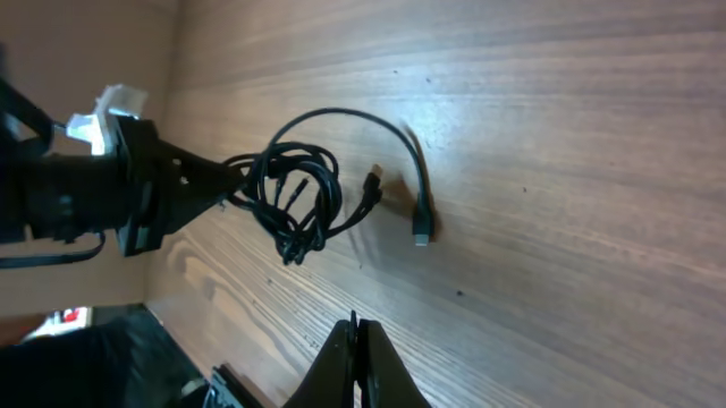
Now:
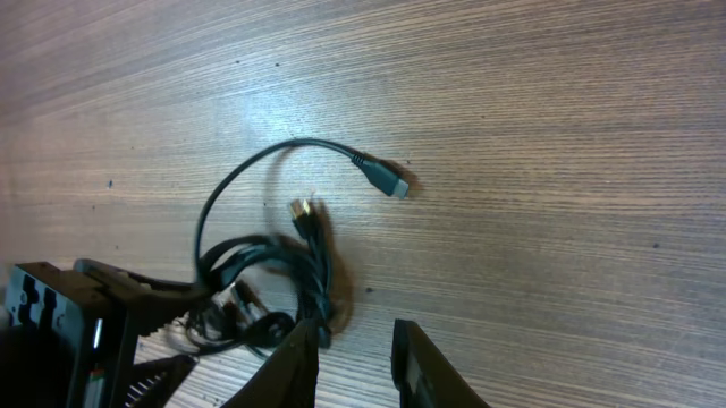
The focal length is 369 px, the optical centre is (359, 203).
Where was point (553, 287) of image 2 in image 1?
[643, 347]
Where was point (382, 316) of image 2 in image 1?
[465, 320]
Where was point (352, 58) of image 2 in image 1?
[495, 85]
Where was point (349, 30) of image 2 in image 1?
[499, 59]
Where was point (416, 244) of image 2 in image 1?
[513, 265]
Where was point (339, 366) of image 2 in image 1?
[417, 350]
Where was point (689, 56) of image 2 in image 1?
out of view
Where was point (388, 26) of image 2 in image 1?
[537, 62]
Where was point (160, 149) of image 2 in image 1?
[319, 131]
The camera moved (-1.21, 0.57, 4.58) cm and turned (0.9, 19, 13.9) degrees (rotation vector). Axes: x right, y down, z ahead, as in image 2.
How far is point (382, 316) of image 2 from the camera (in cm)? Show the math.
In image 1: (465, 320)
Lens distortion: small
Without the rotation = (465, 320) rotated by (-0.9, -19, -13.9) degrees = (366, 307)
Shift in x = 366 - 382 = -16 px
Pixels from centre = 366 - 359 = 7 px
Depth = (focal length × move right - pixels from centre × move ahead) / shift = (369 × (-1.21) - 7 × 4.58) / (-16) = (-446.49 - 32.06) / (-16) = -478.55 / (-16) = 29.9 cm
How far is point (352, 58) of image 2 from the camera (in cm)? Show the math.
In image 1: (495, 85)
Lens distortion: small
Without the rotation = (495, 85) rotated by (-0.9, -19, -13.9) degrees = (338, 84)
Shift in y = 84 - 58 = 26 px
Pixels from centre = 84 - 203 = -119 px
Depth = (focal length × move down - pixels from centre × move ahead) / shift = (369 × 0.57 - (-119) × 4.58) / 26 = (210.33 - (-545.02)) / 26 = 755.35 / 26 = 29.1 cm
